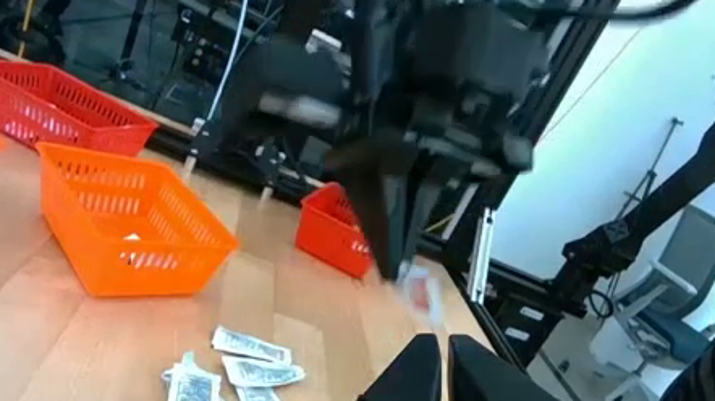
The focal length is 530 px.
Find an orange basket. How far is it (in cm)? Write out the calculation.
Location: (102, 191)
Opposite edges: (43, 214), (234, 248)
Size in the image = √((234 - 43)² + (248 - 214)²) = 194 px
Real size ≈ 15.6 cm
Distance from the camera = focal length × real size / size in the image = 530 × 15.6 / 194 = 42.6 cm
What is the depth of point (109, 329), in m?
0.361
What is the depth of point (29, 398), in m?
0.282
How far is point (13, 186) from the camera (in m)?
0.464
